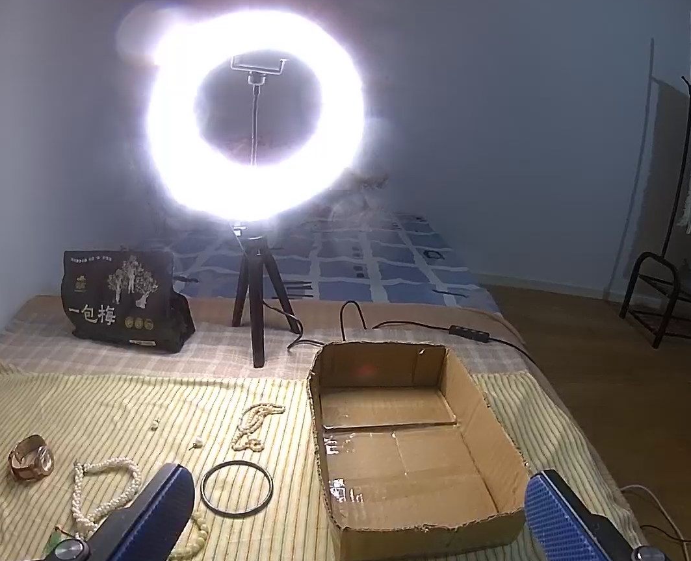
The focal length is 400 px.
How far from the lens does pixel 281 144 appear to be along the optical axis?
0.497 m

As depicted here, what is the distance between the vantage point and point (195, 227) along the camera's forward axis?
4.249ft

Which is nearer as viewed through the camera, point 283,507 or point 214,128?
point 283,507

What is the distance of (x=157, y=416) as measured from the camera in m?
0.416

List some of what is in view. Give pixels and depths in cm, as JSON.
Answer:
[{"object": "cardboard box", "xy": [508, 523], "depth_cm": 24.9}]

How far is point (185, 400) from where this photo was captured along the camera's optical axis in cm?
44.6

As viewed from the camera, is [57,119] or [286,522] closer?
[286,522]

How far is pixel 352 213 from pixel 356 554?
3.803 feet

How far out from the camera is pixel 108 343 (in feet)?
1.835

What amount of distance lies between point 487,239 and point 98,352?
5.743ft

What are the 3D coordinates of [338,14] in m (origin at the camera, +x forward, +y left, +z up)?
(1.502, 0.037, 1.204)

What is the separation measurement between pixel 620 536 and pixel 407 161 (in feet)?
5.932

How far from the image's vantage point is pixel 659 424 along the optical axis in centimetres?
92.6

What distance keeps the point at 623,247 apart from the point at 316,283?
1871 millimetres

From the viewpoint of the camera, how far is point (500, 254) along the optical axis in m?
1.899

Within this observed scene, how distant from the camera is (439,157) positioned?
1743 mm

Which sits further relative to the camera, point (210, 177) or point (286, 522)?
point (210, 177)

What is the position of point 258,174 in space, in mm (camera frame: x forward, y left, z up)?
(510, 114, 143)
